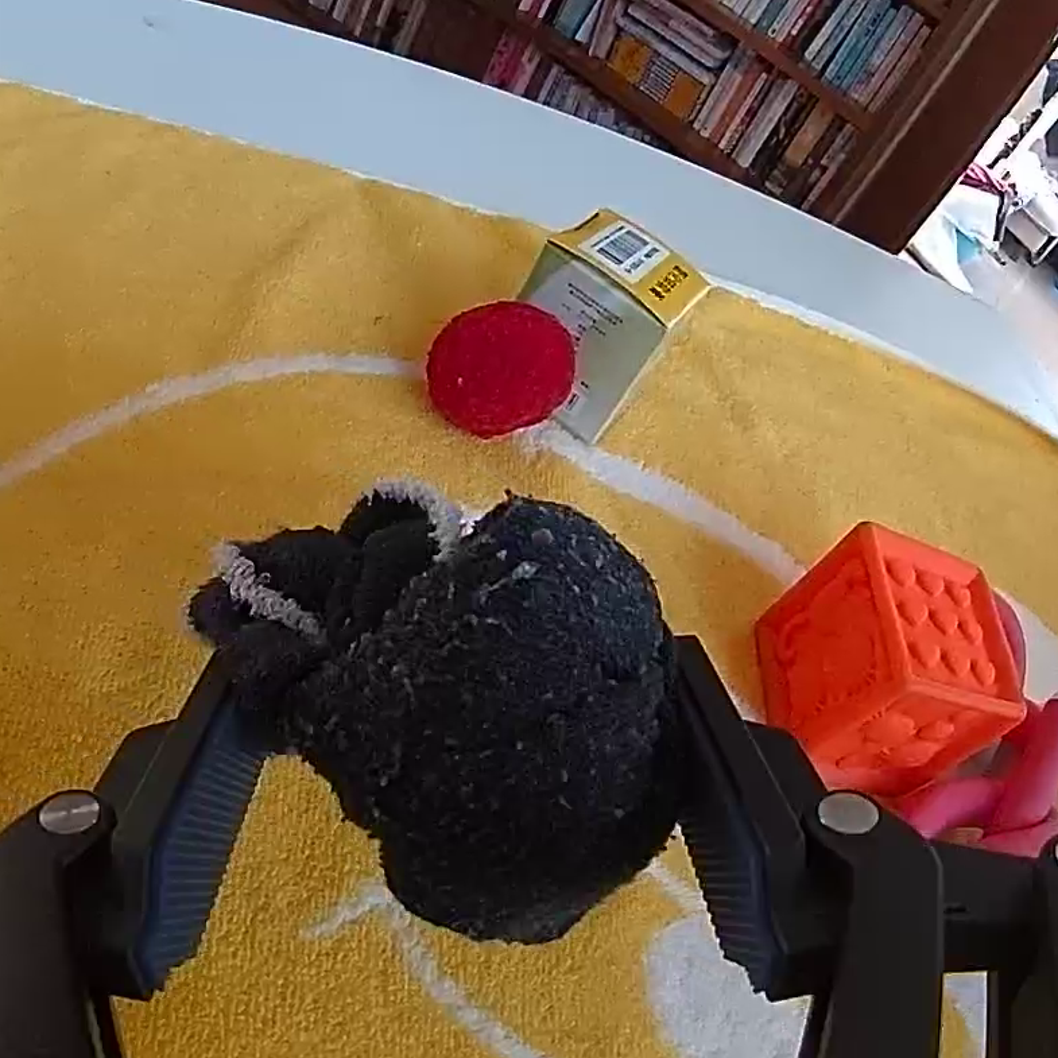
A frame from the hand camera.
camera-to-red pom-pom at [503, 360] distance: 22.8 centimetres
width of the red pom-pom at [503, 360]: 4.3 centimetres
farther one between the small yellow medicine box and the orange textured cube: the small yellow medicine box
